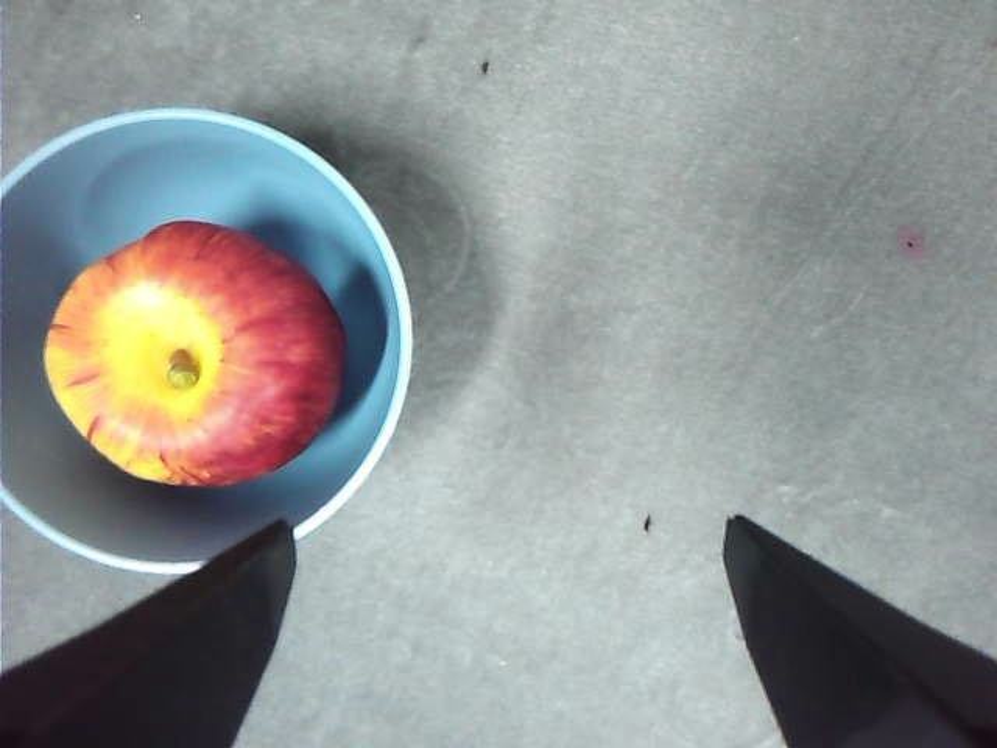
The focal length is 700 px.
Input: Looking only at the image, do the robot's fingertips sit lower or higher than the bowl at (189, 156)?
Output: lower
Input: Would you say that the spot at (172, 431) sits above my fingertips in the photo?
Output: yes
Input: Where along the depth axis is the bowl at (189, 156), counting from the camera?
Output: 20.7 centimetres
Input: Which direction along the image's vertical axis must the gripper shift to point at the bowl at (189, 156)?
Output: up
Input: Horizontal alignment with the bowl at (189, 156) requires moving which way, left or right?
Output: left
